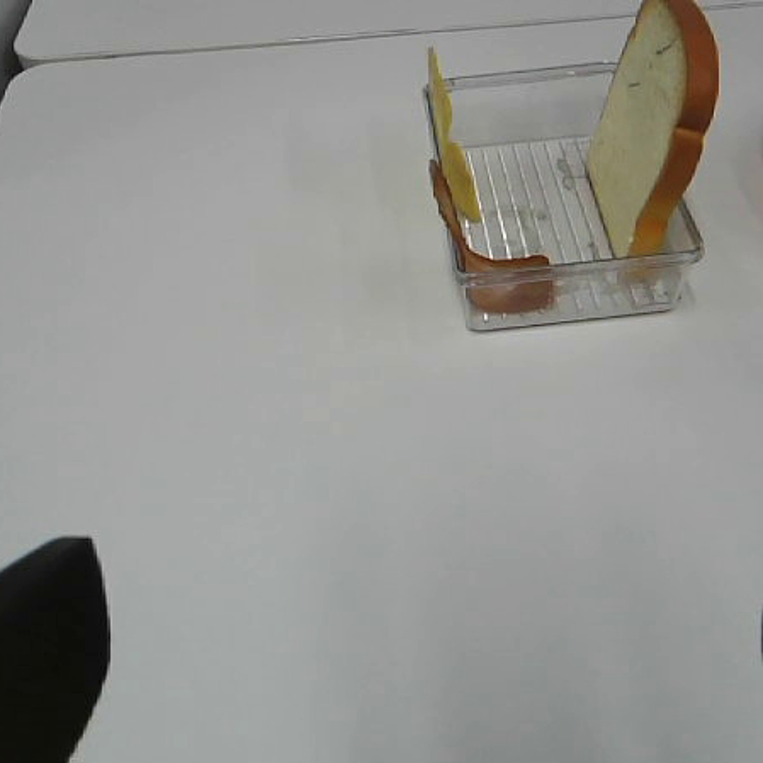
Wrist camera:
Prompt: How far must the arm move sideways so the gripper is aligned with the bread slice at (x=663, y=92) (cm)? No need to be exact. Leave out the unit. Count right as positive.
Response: 12

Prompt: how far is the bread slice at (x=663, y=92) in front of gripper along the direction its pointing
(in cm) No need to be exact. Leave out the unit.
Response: 36

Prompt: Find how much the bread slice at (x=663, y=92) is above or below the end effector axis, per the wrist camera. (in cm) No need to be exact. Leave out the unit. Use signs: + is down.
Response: -5

